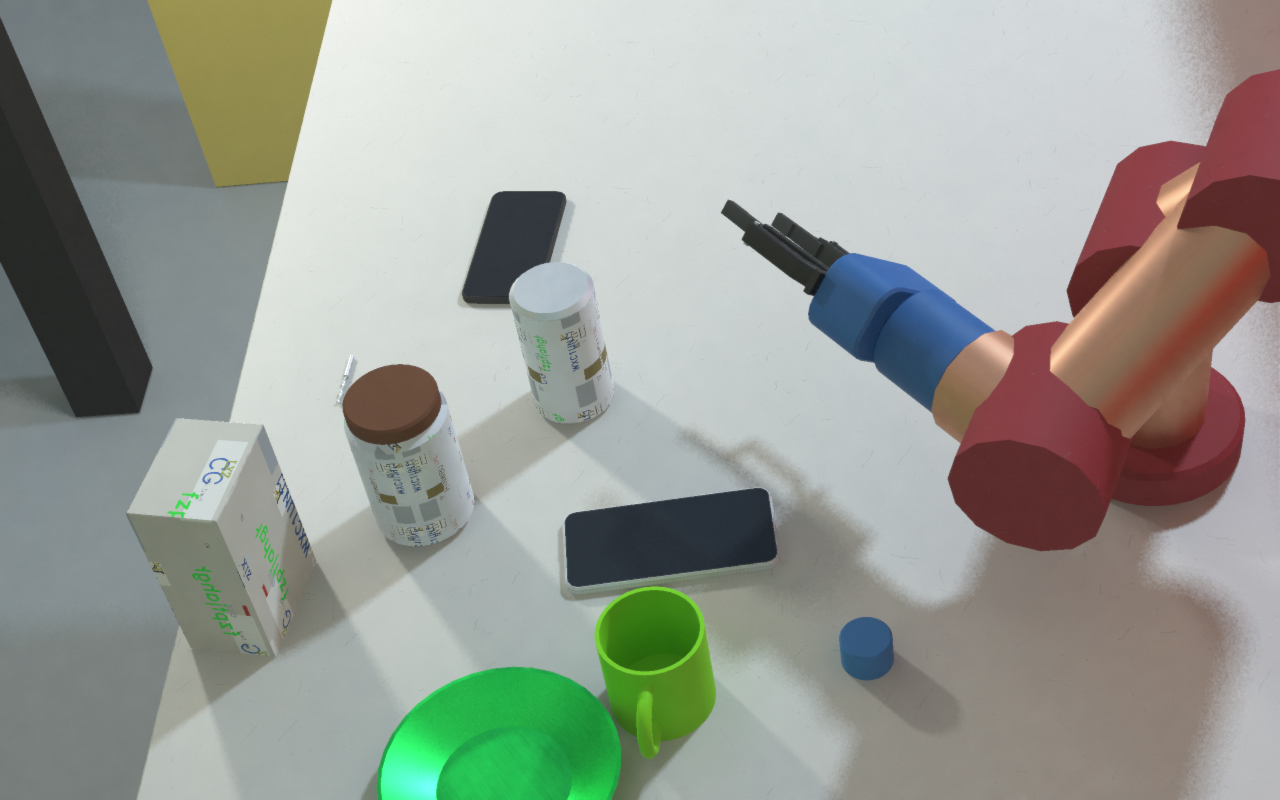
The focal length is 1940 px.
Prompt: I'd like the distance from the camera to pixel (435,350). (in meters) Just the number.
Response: 1.64

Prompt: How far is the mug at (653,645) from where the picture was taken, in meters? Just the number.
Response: 1.37

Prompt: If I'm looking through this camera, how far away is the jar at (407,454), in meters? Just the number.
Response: 1.41

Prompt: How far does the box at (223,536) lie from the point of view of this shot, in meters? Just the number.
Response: 1.33

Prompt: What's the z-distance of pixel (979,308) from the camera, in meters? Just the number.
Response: 1.59

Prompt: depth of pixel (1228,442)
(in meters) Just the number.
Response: 1.41

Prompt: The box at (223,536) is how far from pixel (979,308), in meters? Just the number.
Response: 0.64

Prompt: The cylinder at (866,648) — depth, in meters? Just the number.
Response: 1.33

